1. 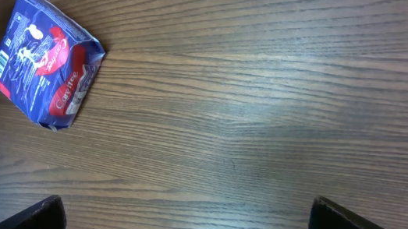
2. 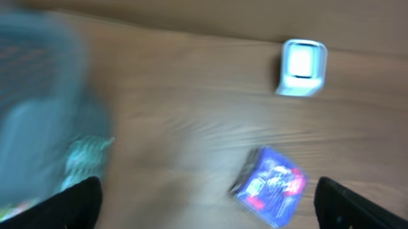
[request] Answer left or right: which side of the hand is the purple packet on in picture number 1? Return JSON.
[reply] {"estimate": "left"}
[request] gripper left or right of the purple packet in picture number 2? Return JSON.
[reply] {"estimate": "left"}
